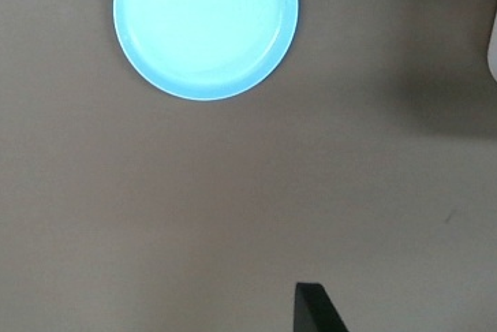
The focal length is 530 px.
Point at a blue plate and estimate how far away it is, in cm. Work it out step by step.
Pixel: (206, 6)
Edges: (112, 7), (298, 7)
Apparent span = 298 − 112 = 186 px
Real span ≈ 18.7 cm
Distance from the camera = focal length × real span / apparent span = 530 × 18.7 / 186 = 53.3 cm
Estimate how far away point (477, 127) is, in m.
0.579
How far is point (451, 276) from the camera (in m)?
0.636
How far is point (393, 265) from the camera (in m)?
0.634
